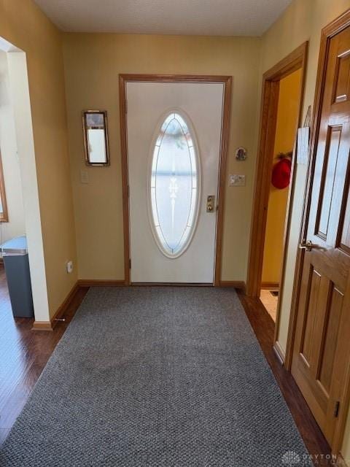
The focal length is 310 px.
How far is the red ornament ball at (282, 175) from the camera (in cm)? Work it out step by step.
Endpoints: (282, 157), (279, 189)
True size ≈ 33.1 cm
Apparent size = √((282 - 279)² + (189 - 157)²) = 32 px
Depth = focal length · true size / apparent size = 310 · 33.1 / 32 = 320.7 cm
